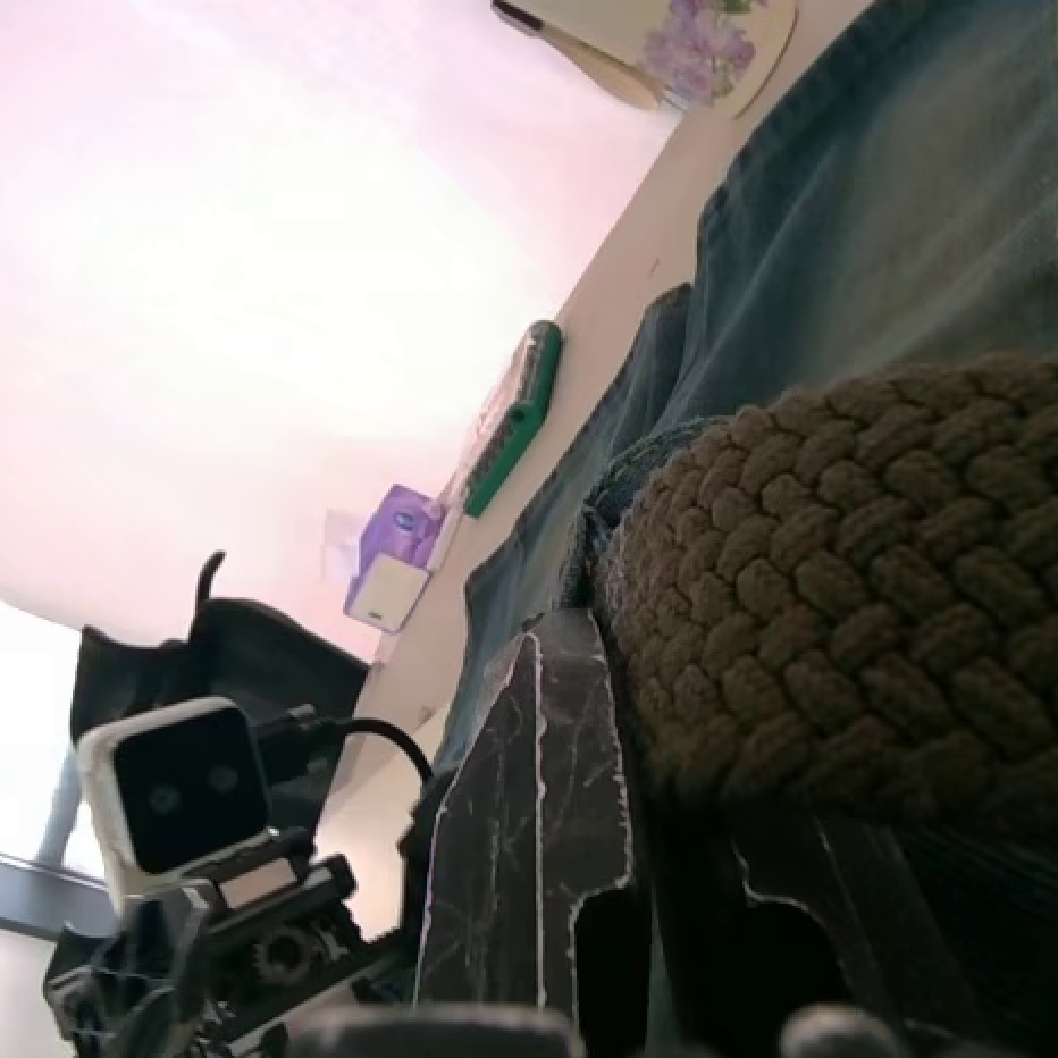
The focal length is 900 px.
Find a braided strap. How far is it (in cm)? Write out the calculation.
Position in the image: (975, 600)
Edge pixels: (942, 371), (942, 823)
Span in pixels = 823 − 371 = 452 px
Actual span ≈ 3.2 cm
Distance from the camera = focal length × actual span / span in pixels = 900 × 3.2 / 452 = 6.4 cm
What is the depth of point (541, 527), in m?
0.544
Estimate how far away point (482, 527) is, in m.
0.742
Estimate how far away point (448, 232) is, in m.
0.975
